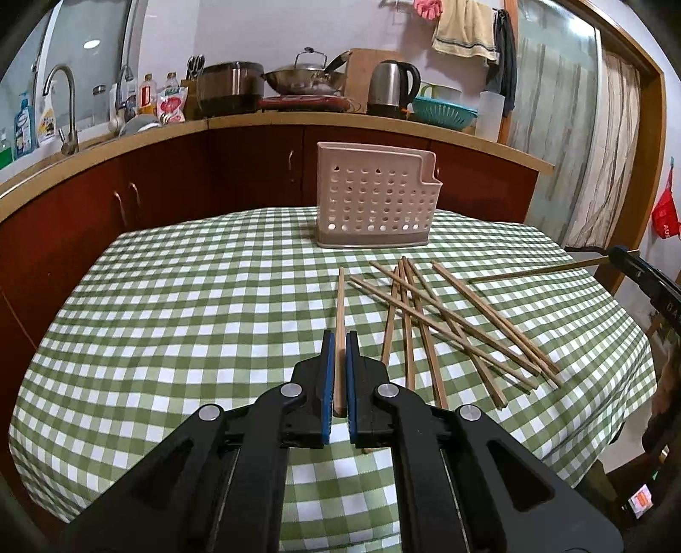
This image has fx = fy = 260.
Between the green checked cloth at (192, 306) and the pink perforated utensil holder at (375, 202), what's closest to the camera?
green checked cloth
From the camera's viewpoint, is pixel (177, 134) closer in than pixel (400, 233)? Reply YES or NO.
NO.
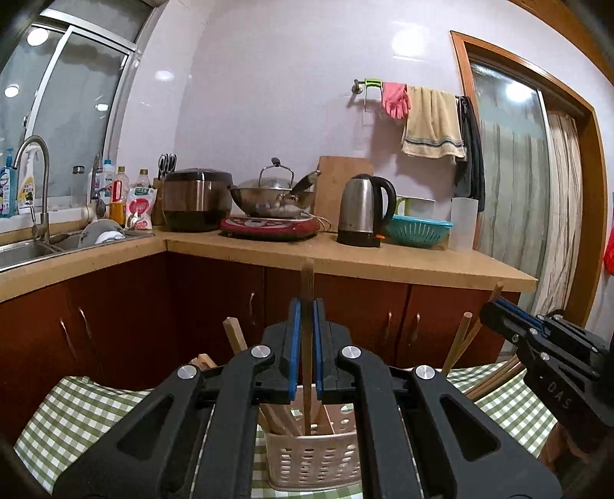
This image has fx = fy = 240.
Between the kitchen counter at (383, 261) and the kettle at (364, 211), what's closest to the camera?
kitchen counter
From the camera's viewpoint, is pixel (476, 267) closer in than pixel (351, 127)? Reply YES or NO.
YES.
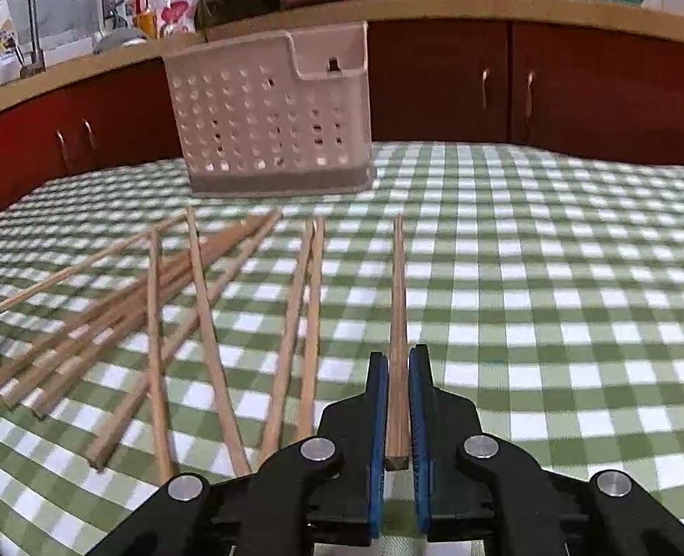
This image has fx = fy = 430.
Between the kitchen counter at (532, 9) and pixel (675, 27), what's closest to the camera?
pixel (675, 27)
From the camera's viewpoint, is the holder at (271, 117) closer in than pixel (196, 392)? Reply YES or NO.
NO.
